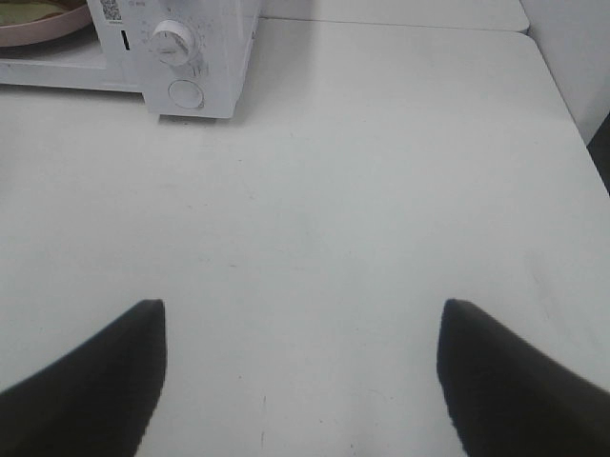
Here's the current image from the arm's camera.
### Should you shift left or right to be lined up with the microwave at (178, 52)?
left

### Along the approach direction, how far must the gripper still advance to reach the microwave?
Close to 36.4 cm.

